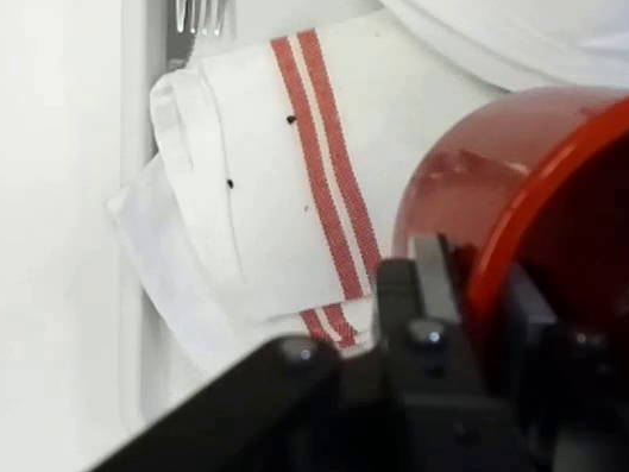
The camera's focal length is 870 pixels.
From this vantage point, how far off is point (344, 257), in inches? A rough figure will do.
Approx. 18 in.

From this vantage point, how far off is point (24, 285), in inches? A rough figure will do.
Approx. 21 in.

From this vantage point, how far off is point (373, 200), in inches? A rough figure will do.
Approx. 17 in.

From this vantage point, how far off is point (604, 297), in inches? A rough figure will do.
Approx. 9 in.

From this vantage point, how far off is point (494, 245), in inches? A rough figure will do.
Approx. 6 in.

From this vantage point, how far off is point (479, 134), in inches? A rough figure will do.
Approx. 7 in.

